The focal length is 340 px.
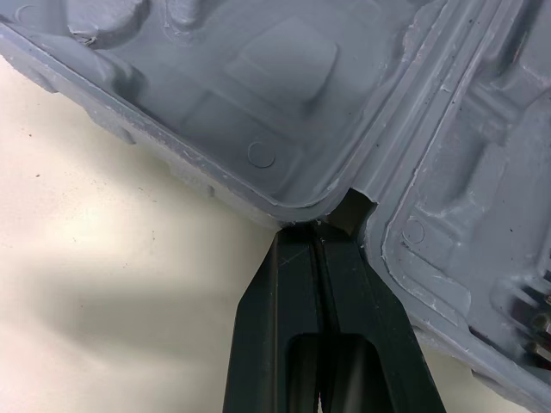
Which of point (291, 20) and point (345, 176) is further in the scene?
point (291, 20)

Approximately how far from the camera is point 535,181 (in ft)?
0.379

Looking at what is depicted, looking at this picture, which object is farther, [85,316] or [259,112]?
[259,112]

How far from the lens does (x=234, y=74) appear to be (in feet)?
0.348

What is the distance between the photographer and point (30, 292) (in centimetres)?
8.2

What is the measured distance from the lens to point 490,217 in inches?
4.22

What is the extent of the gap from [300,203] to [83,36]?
7.1 cm

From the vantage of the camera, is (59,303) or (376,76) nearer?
(59,303)

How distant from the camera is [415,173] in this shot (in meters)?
0.093

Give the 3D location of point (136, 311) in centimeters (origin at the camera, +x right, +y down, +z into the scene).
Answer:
(-3.6, 2.7, 8.6)

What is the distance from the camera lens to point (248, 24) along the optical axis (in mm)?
110

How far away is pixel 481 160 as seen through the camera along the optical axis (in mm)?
110

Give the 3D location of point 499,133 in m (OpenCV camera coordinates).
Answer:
(0.077, -0.025, 0.116)

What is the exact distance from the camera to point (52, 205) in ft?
0.290

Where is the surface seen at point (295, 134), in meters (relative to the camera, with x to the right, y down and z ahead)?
(0.006, -0.022, 0.103)

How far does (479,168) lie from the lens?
0.109 metres

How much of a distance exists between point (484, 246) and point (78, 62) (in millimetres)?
125

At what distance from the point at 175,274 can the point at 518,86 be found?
13.4 centimetres

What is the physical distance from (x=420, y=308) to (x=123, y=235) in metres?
0.078

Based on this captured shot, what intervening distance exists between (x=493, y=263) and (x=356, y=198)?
0.177 ft

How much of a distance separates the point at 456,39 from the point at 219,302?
11.1 cm
